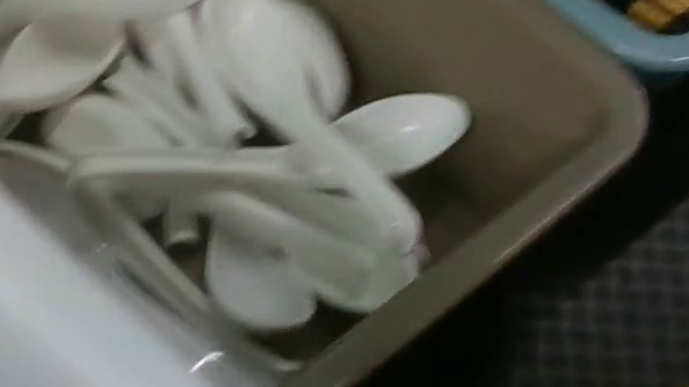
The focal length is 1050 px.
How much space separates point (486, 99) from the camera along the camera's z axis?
1.419ft

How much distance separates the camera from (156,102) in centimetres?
44.2

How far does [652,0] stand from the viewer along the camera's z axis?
52.9cm

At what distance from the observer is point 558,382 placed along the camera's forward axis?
41.5 cm

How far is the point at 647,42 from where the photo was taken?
40.8 cm

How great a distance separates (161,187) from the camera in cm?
42.2

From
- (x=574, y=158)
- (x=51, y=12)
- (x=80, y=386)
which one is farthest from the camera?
(x=51, y=12)

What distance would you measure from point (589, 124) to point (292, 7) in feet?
0.506

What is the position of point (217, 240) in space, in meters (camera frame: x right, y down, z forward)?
(-0.052, 0.019, 0.422)

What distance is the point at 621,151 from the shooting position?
372 mm

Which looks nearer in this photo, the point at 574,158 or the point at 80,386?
the point at 80,386

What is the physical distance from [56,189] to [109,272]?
0.040 metres

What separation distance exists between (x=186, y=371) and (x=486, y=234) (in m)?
0.132

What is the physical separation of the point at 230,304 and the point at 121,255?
0.051 m

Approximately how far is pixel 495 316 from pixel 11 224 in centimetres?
22.1

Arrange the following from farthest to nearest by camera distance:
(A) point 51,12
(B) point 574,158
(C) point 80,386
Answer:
(A) point 51,12 → (B) point 574,158 → (C) point 80,386

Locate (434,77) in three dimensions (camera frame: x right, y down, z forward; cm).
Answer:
(3.8, -4.9, 45.0)

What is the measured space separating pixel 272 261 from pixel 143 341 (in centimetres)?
16.4

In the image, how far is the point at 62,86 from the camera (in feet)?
1.435

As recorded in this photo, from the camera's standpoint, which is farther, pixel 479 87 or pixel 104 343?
pixel 479 87

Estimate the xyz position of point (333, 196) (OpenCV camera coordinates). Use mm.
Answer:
(-4, 1, 412)

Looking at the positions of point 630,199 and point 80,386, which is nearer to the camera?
point 80,386

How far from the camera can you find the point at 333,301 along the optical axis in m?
0.409
